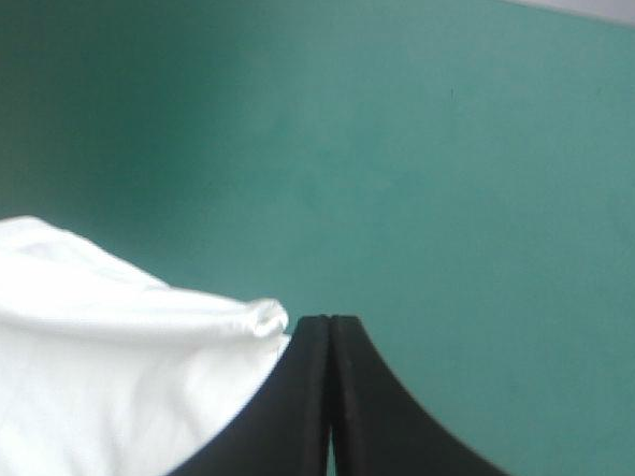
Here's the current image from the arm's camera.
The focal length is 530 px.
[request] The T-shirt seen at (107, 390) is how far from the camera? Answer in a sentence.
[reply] The T-shirt seen at (107, 390) lies at roughly 0.349m from the camera.
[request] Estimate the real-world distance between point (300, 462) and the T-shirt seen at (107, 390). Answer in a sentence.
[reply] The 3D distance between point (300, 462) and the T-shirt seen at (107, 390) comes to 0.319m.
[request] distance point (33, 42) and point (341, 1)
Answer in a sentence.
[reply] A straight line from point (33, 42) to point (341, 1) would be 0.290m long.
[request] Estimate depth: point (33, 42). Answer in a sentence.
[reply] The z-distance from the camera to point (33, 42) is 0.470m.
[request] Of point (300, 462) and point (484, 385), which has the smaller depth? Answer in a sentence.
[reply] Between point (300, 462) and point (484, 385), the lens is nearest to point (300, 462).
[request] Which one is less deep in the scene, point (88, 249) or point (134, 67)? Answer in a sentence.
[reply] Point (88, 249) and point (134, 67) differ in depth, and the closer of them is point (88, 249).
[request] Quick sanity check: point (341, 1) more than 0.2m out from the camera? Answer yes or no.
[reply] yes
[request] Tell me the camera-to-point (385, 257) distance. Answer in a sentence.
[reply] From where the picture was taken, point (385, 257) is about 0.410m away.
